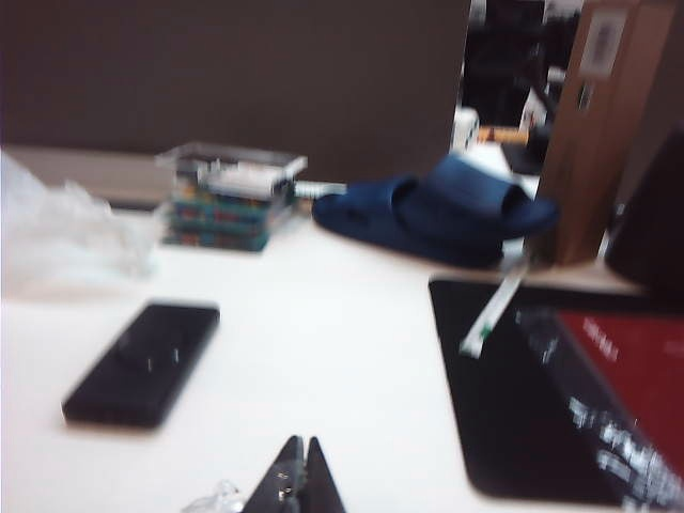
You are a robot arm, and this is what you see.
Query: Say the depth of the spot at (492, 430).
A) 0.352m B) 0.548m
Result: A) 0.352m
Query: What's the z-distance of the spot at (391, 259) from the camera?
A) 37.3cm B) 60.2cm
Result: B) 60.2cm
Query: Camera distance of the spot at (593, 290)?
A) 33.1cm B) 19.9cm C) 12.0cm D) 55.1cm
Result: D) 55.1cm
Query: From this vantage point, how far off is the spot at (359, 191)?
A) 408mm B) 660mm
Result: B) 660mm
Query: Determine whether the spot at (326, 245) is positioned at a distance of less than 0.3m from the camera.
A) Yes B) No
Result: B) No
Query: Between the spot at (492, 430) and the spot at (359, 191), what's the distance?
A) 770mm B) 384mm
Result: B) 384mm
